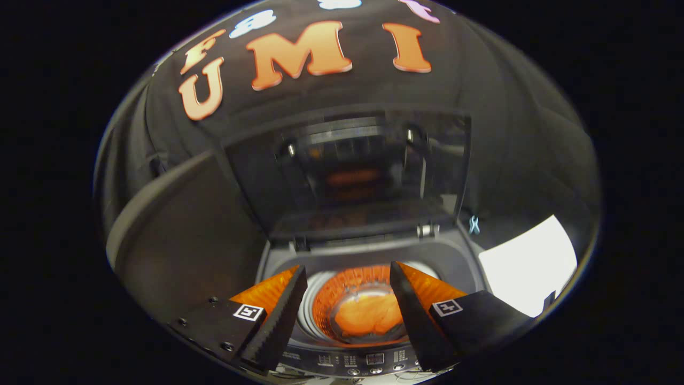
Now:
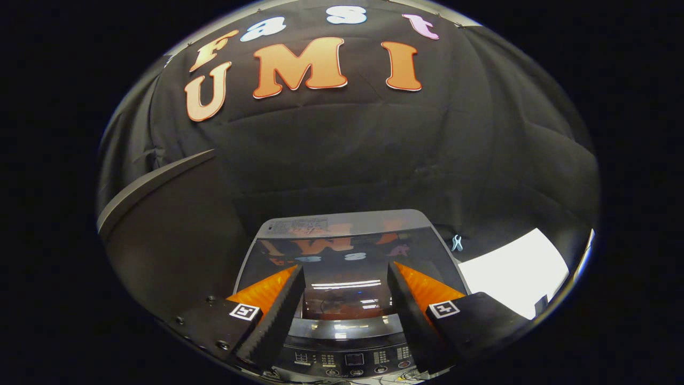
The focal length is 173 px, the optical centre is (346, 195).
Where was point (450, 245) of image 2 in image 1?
[467, 228]
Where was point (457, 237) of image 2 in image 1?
[474, 219]
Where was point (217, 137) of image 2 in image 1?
[220, 132]
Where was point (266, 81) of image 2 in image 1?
[264, 71]
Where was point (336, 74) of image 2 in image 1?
[339, 57]
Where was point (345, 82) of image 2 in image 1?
[349, 64]
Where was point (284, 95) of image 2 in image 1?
[285, 84]
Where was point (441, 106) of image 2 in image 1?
[453, 87]
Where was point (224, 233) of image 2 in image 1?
[234, 237]
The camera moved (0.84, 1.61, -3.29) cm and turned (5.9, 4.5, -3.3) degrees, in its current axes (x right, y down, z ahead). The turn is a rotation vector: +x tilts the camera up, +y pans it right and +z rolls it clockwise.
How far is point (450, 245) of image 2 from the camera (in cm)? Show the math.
Same point in image 1: (467, 228)
Lens distortion: too large to triangulate
Estimated depth ≈ 105.7 cm
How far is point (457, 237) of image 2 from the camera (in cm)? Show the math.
Same point in image 1: (474, 219)
Lens distortion: too large to triangulate
Estimated depth ≈ 101.9 cm
